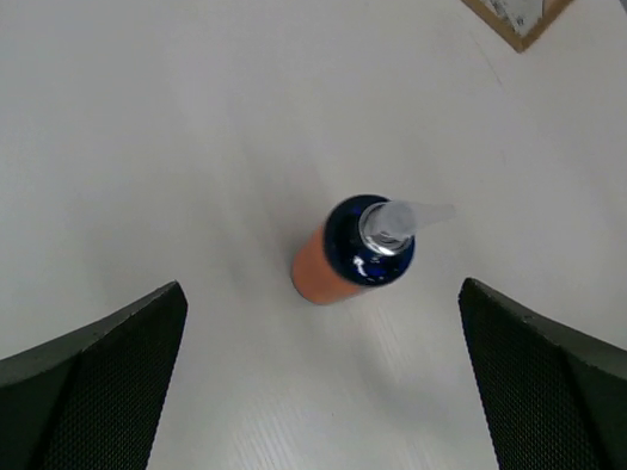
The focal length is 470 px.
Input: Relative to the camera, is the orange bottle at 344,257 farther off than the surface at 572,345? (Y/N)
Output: Y
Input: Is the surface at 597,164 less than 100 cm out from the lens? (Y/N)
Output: Y
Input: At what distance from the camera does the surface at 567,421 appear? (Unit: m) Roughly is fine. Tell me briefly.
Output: The z-distance from the camera to the surface at 567,421 is 0.08 m.
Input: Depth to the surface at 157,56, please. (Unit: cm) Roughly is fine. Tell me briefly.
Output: The range from the camera to the surface at 157,56 is 41 cm.
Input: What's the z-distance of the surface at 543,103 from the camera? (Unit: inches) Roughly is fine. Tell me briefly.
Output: The depth of the surface at 543,103 is 19 in.
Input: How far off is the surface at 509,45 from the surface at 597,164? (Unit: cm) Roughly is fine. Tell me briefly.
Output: The surface at 597,164 and the surface at 509,45 sit about 16 cm from each other.
